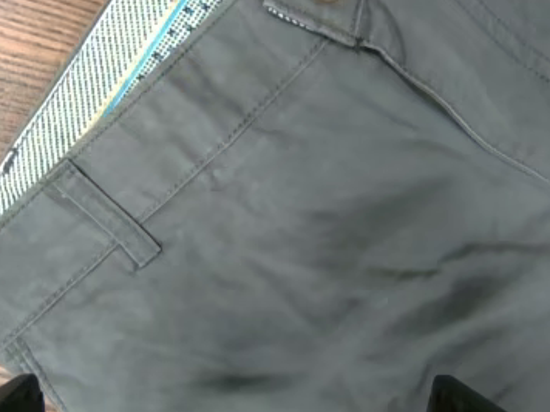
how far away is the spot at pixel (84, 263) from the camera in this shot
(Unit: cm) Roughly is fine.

Close to 19cm.

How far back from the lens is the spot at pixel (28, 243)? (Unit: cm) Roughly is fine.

Looks like 19cm.

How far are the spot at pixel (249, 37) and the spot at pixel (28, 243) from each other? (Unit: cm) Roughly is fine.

Looks like 12cm.

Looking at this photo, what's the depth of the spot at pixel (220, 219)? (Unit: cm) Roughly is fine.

Its depth is about 20cm.

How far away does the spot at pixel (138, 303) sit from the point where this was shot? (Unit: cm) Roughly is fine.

Depth: 20cm.

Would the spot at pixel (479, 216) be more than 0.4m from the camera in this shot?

no

